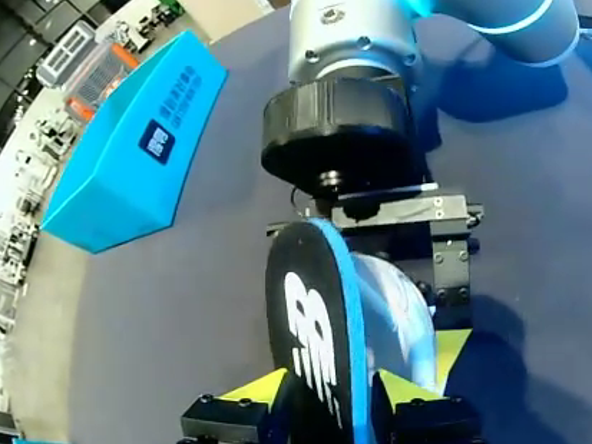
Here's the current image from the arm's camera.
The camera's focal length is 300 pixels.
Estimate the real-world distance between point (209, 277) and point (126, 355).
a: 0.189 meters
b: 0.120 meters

a: 0.189 meters

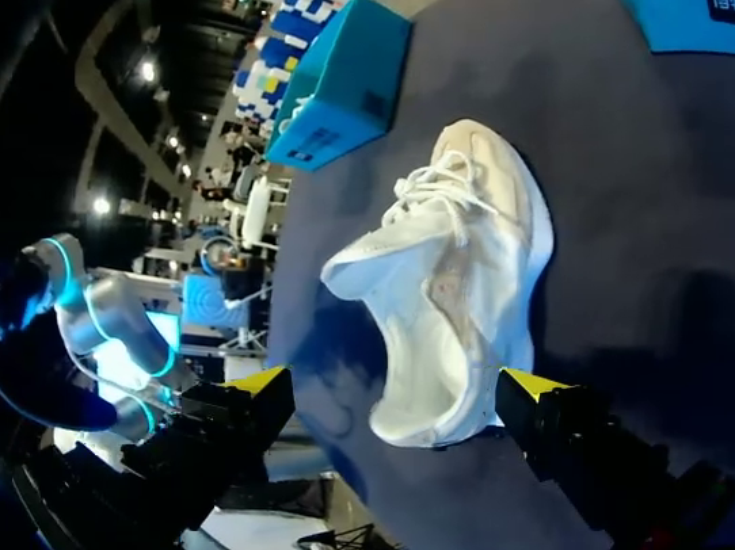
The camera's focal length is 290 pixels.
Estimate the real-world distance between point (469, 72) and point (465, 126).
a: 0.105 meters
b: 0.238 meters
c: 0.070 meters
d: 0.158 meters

d: 0.158 meters

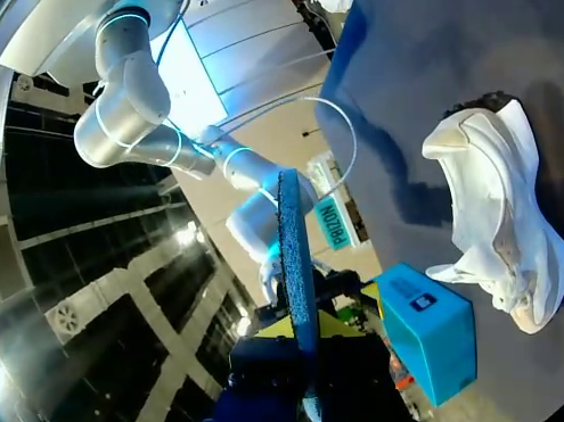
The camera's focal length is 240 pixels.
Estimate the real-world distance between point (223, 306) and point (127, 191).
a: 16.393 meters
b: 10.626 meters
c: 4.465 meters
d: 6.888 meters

c: 4.465 meters

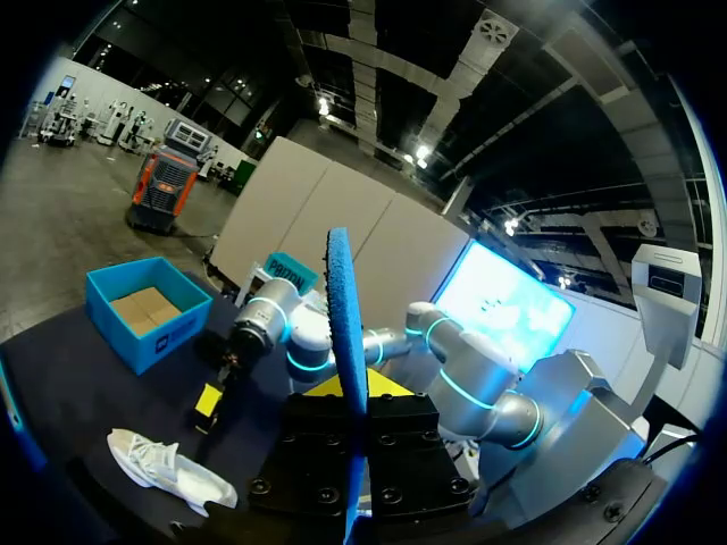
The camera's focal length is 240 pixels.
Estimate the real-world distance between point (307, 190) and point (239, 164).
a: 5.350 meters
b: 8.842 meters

a: 5.350 meters

